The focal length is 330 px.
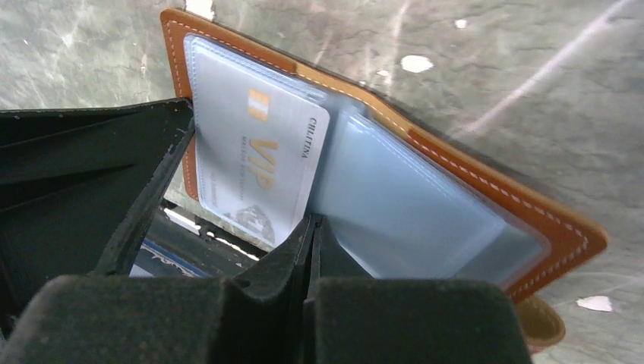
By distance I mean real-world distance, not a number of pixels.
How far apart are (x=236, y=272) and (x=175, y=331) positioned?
21.5 centimetres

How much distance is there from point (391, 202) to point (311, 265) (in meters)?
0.04

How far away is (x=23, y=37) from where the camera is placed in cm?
17.8

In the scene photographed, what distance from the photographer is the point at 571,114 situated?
0.09m

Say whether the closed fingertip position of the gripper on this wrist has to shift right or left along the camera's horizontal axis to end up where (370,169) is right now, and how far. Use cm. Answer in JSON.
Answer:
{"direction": "right", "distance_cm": 2.1}

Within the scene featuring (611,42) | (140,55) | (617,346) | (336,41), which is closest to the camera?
(611,42)

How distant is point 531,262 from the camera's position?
105 mm

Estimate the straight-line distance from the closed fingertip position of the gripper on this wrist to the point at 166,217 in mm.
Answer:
136

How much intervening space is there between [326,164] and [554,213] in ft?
0.24

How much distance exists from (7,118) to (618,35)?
167 mm

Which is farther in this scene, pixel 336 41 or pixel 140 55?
pixel 140 55

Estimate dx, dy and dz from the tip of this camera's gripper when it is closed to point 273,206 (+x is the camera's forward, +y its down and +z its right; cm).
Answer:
(0.0, -0.7, -1.9)

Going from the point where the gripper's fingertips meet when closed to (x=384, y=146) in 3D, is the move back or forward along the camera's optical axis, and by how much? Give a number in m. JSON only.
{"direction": "back", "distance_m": 0.041}

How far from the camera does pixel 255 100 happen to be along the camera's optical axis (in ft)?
0.39

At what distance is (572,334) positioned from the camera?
0.13 meters

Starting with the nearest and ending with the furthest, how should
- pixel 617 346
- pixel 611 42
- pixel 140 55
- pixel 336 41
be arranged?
pixel 611 42, pixel 336 41, pixel 617 346, pixel 140 55

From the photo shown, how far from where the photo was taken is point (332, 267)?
8.5cm

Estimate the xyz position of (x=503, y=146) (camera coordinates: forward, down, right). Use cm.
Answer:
(9.8, -1.0, 5.3)

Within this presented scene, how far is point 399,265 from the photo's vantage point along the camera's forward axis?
13.5 centimetres

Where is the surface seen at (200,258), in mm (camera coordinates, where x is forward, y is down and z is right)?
(247, 58, -96)

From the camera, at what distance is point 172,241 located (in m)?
0.25

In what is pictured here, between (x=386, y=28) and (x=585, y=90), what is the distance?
5.3 cm

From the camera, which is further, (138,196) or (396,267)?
(396,267)

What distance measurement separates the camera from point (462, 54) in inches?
3.48

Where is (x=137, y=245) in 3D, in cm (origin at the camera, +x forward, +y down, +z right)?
(11.5, 2.3, -6.7)

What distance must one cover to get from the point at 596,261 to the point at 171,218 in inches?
9.07

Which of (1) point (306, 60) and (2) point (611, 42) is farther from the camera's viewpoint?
(1) point (306, 60)
